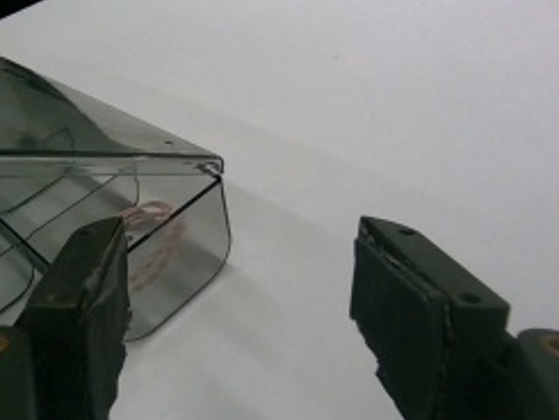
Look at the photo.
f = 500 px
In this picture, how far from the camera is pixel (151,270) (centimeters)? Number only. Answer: 16.7
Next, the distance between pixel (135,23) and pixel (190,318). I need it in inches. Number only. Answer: 12.4
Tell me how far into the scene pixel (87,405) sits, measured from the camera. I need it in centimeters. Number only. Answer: 6.9
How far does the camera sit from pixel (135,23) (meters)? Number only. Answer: 0.415
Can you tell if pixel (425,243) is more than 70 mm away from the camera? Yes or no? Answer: Yes.
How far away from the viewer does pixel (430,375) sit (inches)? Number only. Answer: 3.0
